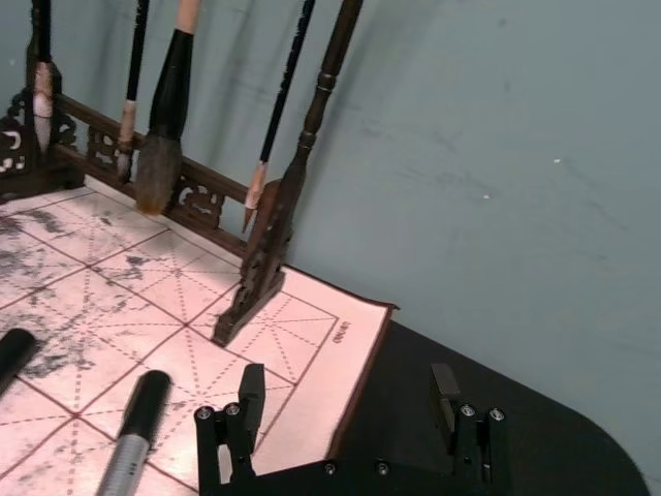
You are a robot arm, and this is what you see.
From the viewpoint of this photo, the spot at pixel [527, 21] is 0.309 metres away.
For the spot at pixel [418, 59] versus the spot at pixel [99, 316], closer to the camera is the spot at pixel [99, 316].
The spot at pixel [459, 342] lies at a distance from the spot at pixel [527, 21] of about 0.295 metres.
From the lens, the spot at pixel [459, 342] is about 0.419 metres away.
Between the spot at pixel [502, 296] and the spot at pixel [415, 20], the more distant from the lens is the spot at pixel [502, 296].
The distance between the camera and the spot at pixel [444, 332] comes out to 0.420 metres.
